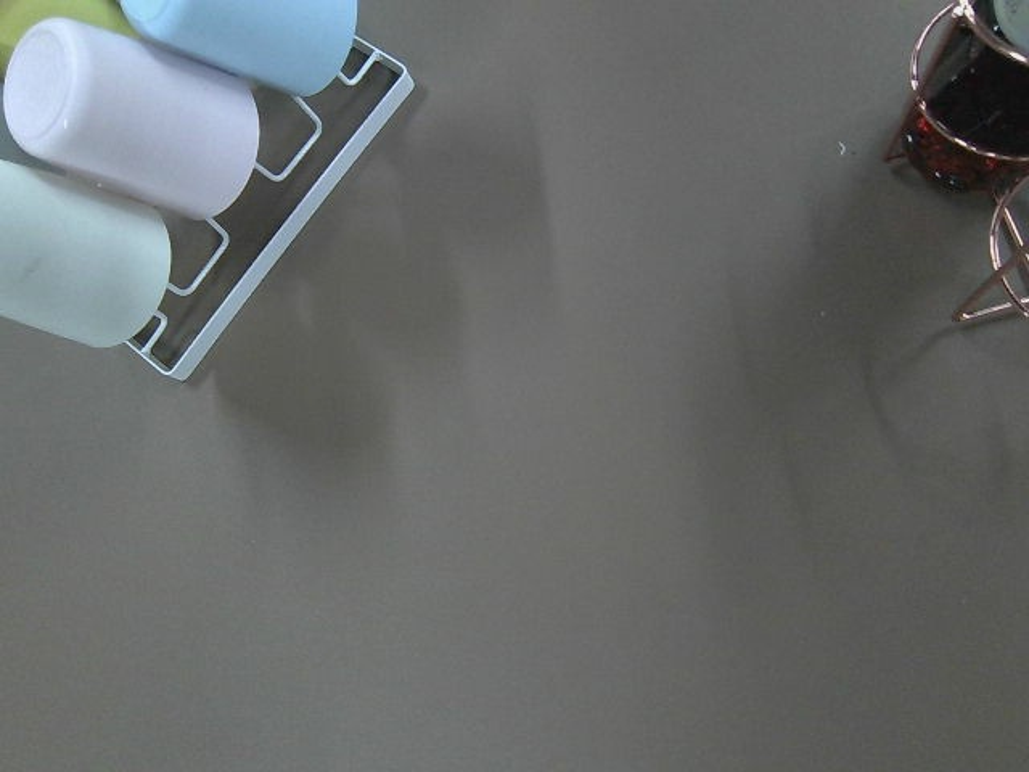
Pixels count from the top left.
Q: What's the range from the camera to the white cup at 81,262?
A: Roughly 31.8 centimeters.
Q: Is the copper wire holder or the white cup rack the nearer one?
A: The copper wire holder is the nearer one.
